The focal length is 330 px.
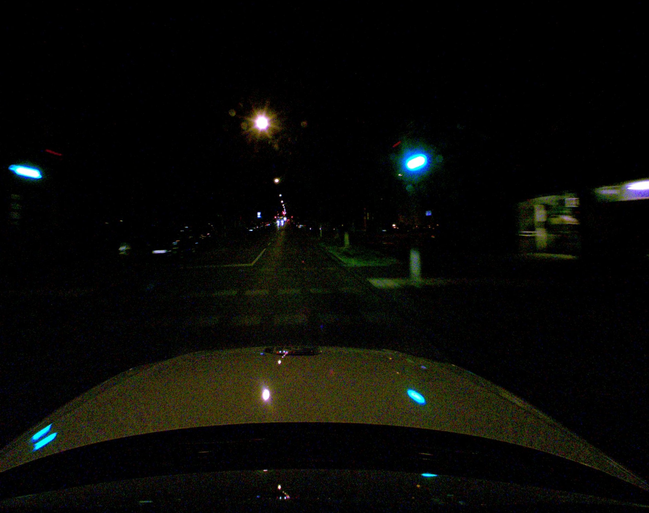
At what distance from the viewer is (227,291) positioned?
7307 millimetres

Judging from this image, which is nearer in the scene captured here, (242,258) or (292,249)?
(242,258)

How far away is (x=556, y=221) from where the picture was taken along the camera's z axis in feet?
52.0

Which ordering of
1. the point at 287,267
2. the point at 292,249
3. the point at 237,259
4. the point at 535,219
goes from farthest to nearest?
1. the point at 292,249
2. the point at 535,219
3. the point at 237,259
4. the point at 287,267

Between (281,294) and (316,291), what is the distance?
0.75 meters

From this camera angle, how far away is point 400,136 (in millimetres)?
7416

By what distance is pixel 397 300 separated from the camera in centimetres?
643

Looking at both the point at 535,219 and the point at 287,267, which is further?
the point at 535,219

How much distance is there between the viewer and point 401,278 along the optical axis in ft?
28.5

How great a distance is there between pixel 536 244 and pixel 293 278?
1116 cm

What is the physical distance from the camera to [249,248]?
1958cm

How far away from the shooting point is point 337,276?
368 inches

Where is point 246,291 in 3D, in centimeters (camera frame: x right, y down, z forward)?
(-172, 77, 733)

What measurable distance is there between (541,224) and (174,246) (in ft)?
50.7

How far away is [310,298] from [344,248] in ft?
33.6

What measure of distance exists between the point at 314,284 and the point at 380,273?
2159 mm

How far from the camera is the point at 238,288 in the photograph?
300 inches

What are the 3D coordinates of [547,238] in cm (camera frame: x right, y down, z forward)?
(962, -82, 1571)

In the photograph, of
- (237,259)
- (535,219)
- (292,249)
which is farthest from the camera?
(292,249)

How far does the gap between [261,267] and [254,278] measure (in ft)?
7.18

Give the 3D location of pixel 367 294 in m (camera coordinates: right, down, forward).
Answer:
(0.86, 0.75, 7.11)

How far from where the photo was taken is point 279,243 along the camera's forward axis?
2462cm
